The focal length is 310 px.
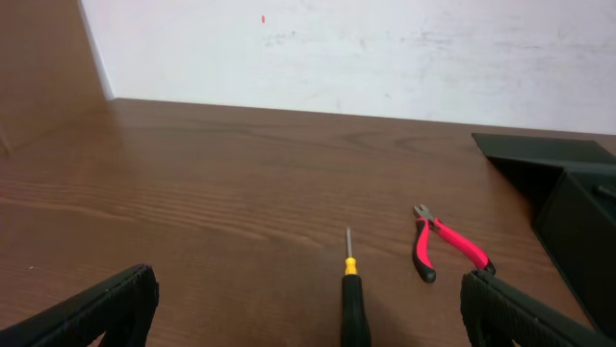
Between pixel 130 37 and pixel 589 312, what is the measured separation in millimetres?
811

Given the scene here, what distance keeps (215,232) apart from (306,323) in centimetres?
14.9

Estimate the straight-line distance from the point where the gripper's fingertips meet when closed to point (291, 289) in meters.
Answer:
0.21

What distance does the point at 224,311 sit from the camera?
26.9cm

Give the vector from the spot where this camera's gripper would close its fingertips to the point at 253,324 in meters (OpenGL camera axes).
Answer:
(-0.046, -0.091, -0.164)

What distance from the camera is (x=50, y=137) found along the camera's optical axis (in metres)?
0.55

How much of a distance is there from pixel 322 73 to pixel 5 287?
20.48 inches

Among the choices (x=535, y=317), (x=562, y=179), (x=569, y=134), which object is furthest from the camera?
(x=569, y=134)

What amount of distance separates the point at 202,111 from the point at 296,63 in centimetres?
21.9

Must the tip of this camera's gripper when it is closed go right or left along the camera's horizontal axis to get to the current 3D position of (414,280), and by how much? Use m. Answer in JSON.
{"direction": "right", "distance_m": 0.099}

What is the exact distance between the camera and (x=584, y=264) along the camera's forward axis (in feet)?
0.90

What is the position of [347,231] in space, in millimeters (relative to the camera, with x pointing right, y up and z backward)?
(42, -64, -349)

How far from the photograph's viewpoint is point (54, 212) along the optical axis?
379mm

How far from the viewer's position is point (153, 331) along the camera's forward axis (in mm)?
255

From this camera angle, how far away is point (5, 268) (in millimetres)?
308

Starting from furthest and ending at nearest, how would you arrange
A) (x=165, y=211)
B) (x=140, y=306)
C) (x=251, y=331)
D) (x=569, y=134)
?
(x=569, y=134) > (x=165, y=211) > (x=251, y=331) > (x=140, y=306)

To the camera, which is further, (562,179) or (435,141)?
(435,141)

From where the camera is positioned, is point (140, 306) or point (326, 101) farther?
point (326, 101)

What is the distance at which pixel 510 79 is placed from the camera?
0.52 metres

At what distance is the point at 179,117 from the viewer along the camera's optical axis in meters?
0.62

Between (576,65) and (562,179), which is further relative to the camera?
(576,65)

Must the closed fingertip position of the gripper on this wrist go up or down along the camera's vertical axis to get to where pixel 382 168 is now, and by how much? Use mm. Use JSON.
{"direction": "up", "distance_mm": 42}

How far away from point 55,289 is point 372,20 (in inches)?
21.70

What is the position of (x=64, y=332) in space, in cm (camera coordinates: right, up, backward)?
(-4.9, -3.1, -6.1)

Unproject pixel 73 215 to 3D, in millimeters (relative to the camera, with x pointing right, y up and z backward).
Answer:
(-286, -50, -374)

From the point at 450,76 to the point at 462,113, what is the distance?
74 mm

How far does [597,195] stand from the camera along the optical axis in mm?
277
